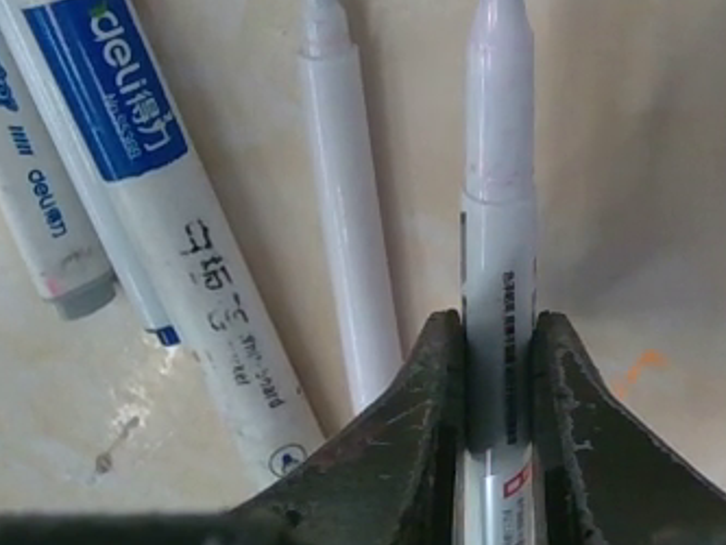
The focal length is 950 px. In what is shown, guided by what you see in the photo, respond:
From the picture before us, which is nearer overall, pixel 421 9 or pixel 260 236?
pixel 421 9

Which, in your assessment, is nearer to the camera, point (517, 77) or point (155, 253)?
point (517, 77)

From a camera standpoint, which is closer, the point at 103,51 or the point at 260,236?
the point at 103,51

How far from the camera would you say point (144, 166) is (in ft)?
0.50

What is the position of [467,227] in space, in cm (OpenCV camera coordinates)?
(1.4, -0.6, 12.3)

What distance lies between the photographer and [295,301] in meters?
0.17

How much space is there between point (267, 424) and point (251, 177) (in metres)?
0.04

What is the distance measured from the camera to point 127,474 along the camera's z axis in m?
0.22

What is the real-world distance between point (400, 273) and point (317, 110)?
1.34 inches

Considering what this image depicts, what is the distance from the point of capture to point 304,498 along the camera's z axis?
81 mm

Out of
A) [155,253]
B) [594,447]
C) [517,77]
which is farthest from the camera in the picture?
[155,253]

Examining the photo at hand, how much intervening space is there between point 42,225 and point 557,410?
0.339ft

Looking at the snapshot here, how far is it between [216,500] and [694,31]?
5.58 inches

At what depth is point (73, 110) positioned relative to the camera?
15.0 centimetres

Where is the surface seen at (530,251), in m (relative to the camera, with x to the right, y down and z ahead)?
(0.022, -0.003, 0.124)

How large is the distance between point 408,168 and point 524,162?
0.121 ft

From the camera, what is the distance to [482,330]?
5.09 inches

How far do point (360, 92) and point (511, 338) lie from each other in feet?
0.14

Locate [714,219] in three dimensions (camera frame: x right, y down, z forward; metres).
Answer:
(0.053, -0.008, 0.136)

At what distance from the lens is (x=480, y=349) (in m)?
0.13

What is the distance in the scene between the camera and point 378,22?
0.14 metres

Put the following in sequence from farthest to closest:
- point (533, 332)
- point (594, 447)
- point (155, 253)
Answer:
point (155, 253) → point (533, 332) → point (594, 447)

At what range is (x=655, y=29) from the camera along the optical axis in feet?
0.41
